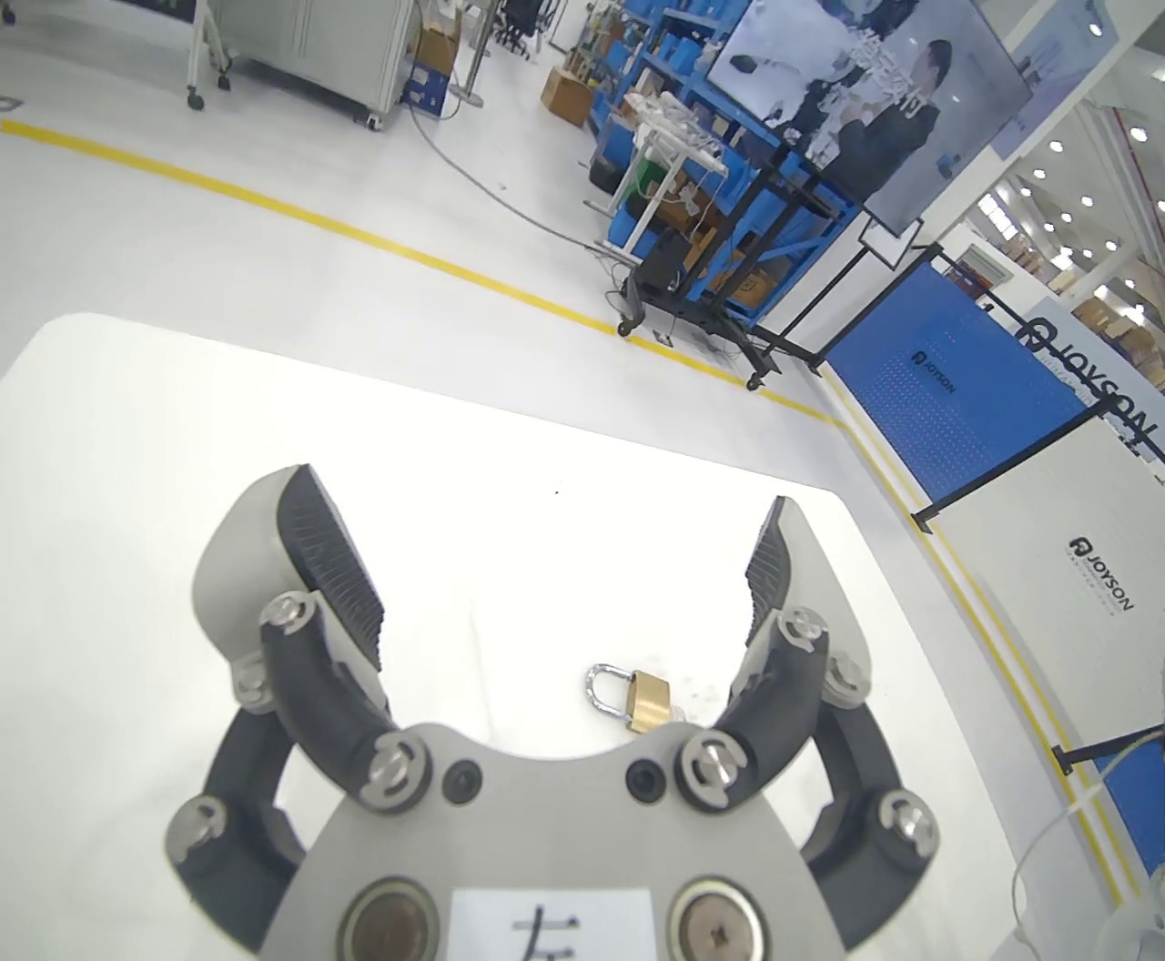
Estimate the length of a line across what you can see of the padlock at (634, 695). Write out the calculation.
Actual size ~ 4.3 cm
Edge pixels: (628, 728), (640, 671)
Apparent size = sqrt((640 - 628)**2 + (728 - 671)**2) = 58 px
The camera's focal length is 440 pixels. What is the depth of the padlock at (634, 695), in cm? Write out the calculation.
Distance from the camera = focal length * actual size / apparent size = 440 * 4.3 / 58 = 32.6 cm
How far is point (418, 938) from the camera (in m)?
0.046
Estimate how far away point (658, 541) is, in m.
0.464
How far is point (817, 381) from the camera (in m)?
3.351
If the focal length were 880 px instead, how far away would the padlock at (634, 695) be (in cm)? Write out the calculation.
Distance from the camera = focal length * actual size / apparent size = 880 * 4.3 / 58 = 65.2 cm
